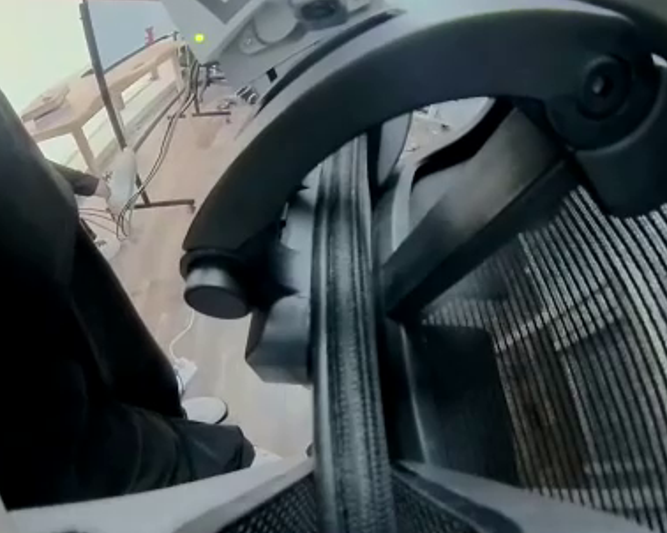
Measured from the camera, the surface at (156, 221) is 151 cm away.
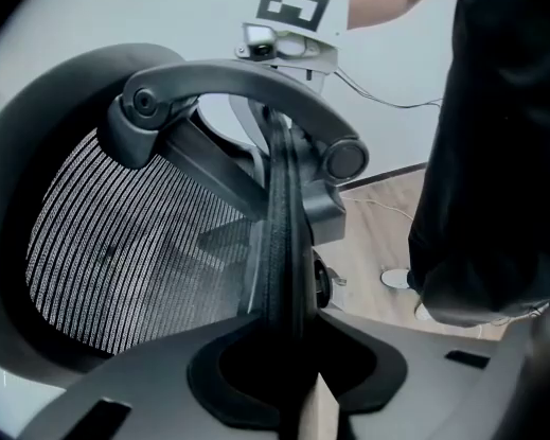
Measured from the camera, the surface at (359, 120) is 95 cm away.
